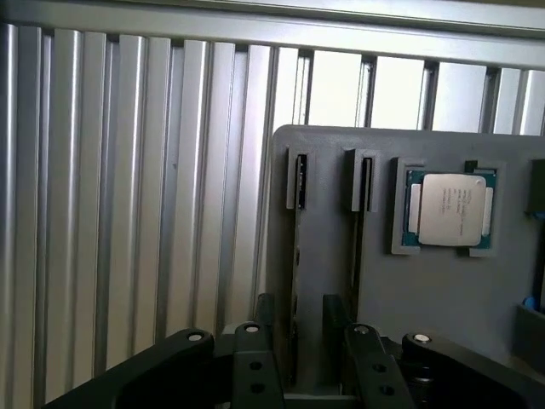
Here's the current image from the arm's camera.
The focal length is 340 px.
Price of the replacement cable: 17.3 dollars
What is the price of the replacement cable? The replacement cable costs 17.3 dollars.
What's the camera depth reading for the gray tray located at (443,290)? 21.1 cm.
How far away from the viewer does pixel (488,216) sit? 19.6 cm.
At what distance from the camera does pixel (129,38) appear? 20.6 cm.
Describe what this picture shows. A black gripper reaches over a gray fixture with slots and a square computer processor, set on a ridged silver metal surface.
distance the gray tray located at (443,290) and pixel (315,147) 12.1 cm.
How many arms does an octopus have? An octopus has eight arms.
